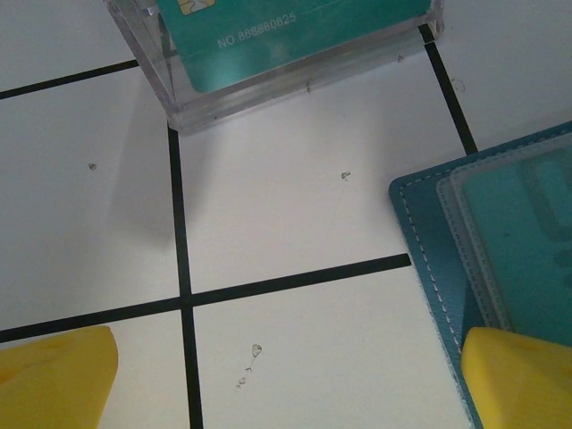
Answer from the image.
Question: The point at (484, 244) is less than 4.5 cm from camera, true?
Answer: Nope

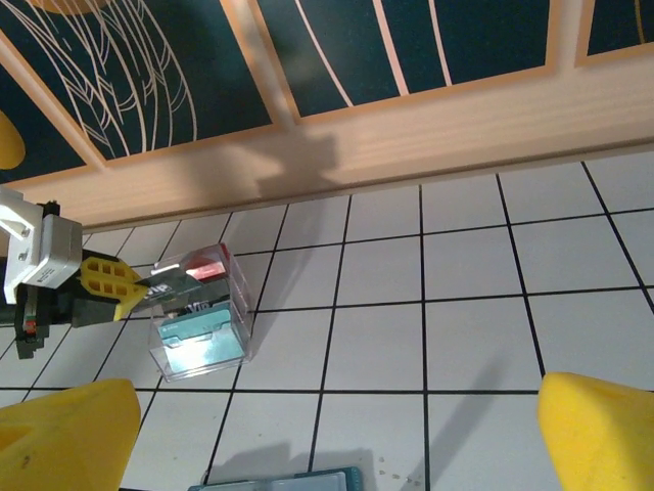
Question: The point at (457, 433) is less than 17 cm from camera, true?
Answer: Nope

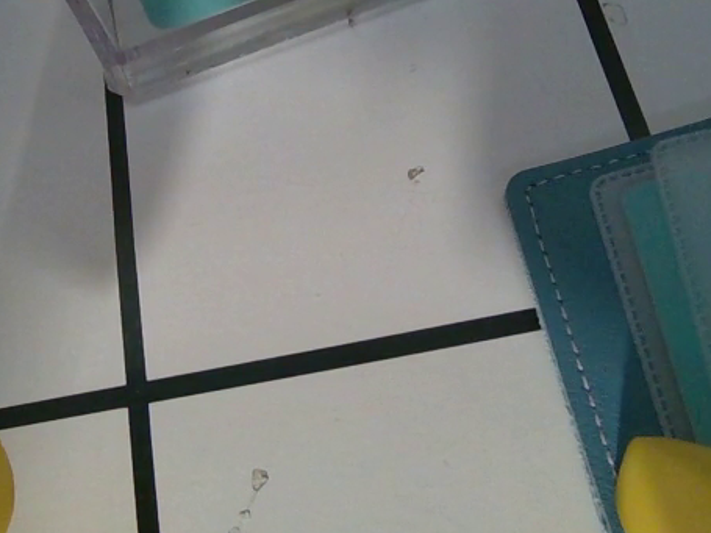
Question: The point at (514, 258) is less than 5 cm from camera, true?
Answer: Nope

